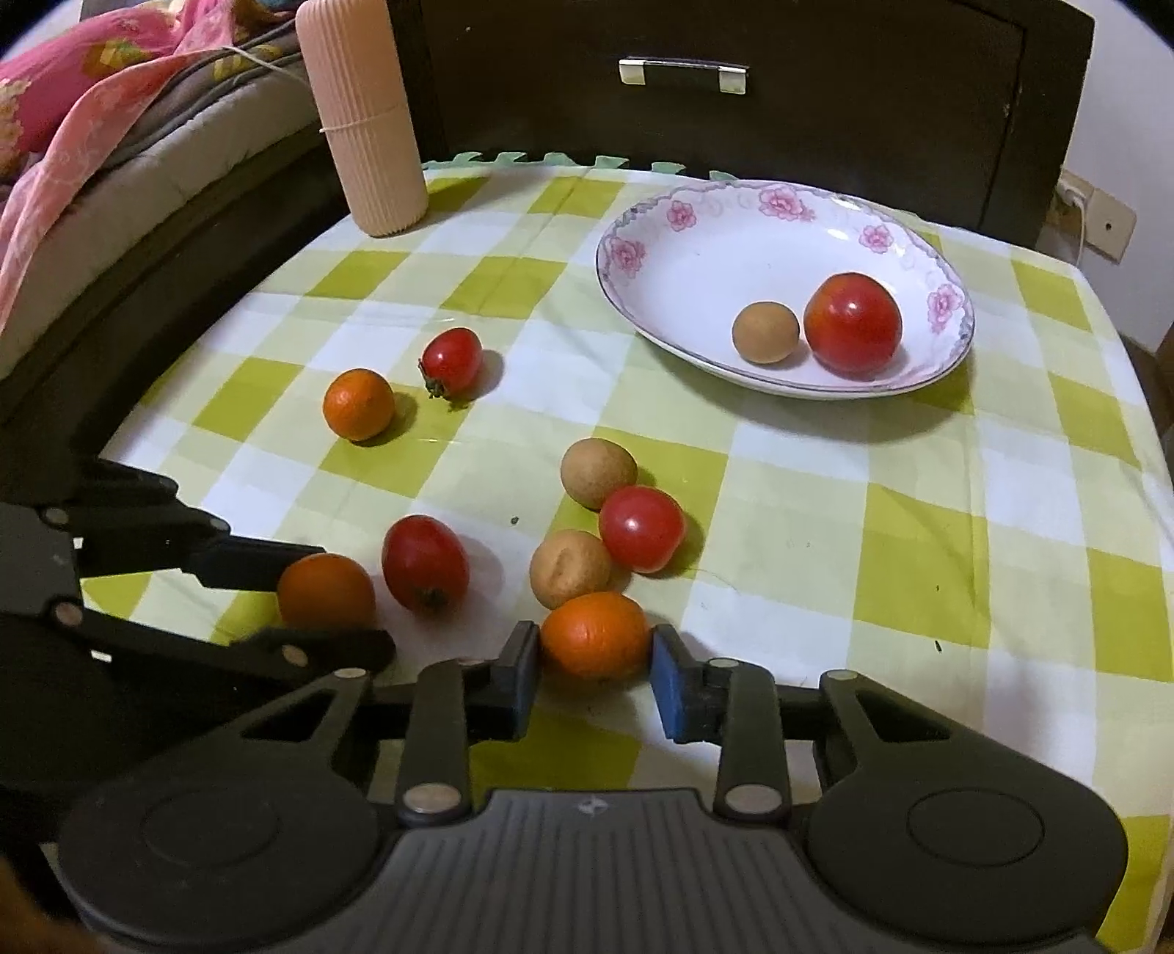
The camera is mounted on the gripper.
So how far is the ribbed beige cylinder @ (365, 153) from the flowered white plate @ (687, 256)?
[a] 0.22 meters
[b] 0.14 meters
[a] 0.22 meters
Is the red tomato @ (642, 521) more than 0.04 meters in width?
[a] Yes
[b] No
[b] No
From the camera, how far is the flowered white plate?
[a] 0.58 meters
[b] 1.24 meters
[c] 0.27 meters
[c] 0.27 meters
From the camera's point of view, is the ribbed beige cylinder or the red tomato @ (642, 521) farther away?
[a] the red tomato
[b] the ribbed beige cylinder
[b] the ribbed beige cylinder
